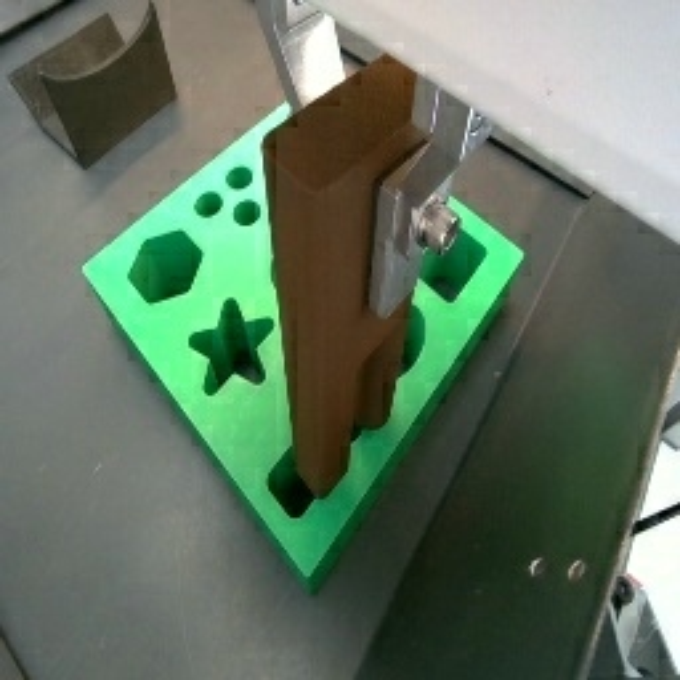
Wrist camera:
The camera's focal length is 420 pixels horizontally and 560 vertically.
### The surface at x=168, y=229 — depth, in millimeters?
The depth is 311 millimeters.

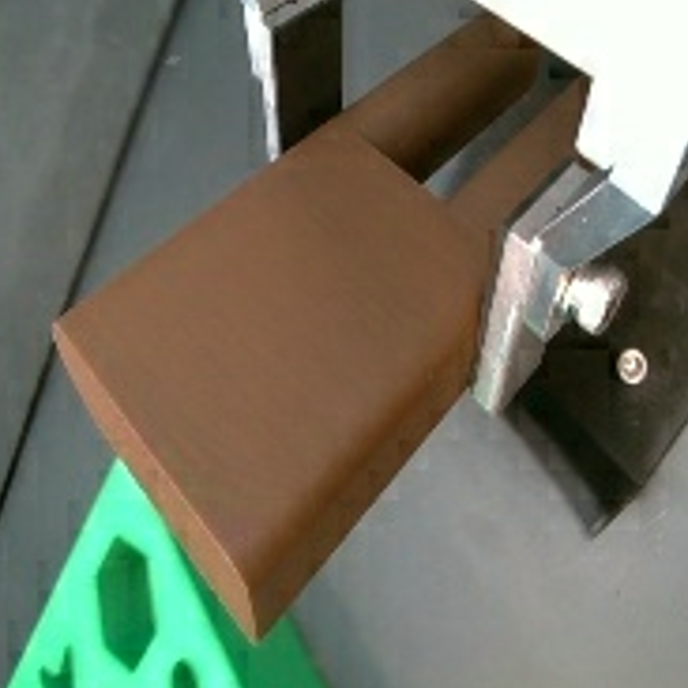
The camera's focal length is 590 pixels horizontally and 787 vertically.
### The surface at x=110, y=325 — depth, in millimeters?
The depth is 116 millimeters.

